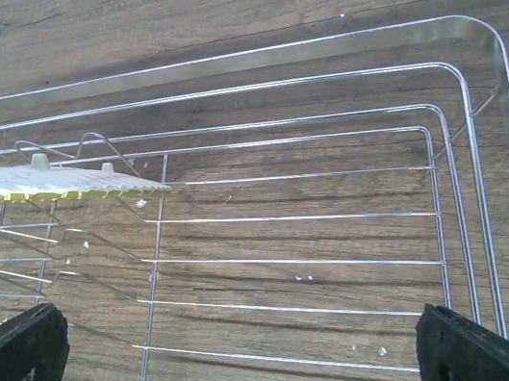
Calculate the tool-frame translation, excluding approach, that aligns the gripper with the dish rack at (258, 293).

Right: 13 millimetres, down: 113 millimetres

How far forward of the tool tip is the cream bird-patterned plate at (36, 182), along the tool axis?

84 millimetres

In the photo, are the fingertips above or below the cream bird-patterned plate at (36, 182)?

Below

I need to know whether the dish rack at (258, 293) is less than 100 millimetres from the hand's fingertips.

No

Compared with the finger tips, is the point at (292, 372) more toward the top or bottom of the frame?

Bottom

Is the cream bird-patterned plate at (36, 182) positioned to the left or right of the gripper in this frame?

Left

